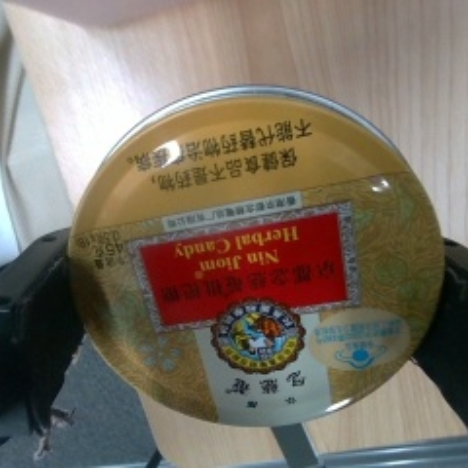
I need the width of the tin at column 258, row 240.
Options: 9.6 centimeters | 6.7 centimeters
6.7 centimeters
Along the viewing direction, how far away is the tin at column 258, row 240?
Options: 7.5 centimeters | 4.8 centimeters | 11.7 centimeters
7.5 centimeters
